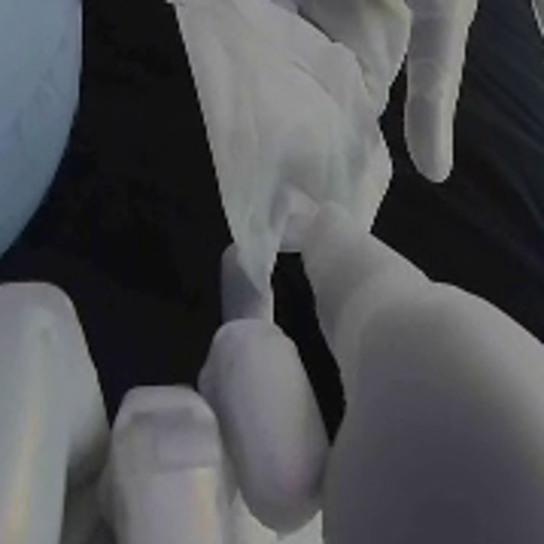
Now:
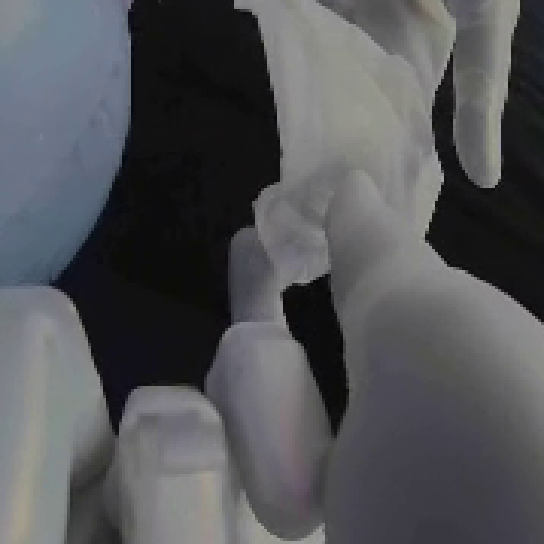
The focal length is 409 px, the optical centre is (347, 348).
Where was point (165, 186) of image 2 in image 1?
[124, 169]
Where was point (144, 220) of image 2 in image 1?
[101, 203]
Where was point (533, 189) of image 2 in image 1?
[495, 189]
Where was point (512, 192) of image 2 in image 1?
[473, 191]
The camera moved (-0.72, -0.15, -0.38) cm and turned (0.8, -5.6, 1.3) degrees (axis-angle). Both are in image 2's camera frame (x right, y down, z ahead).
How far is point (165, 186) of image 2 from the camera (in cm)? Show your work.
In image 1: (124, 169)
Lens distortion: too large to triangulate
Depth by eye ≈ 68.9 cm
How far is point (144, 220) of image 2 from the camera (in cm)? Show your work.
In image 1: (101, 203)
Lens distortion: too large to triangulate
Depth by eye ≈ 65.0 cm
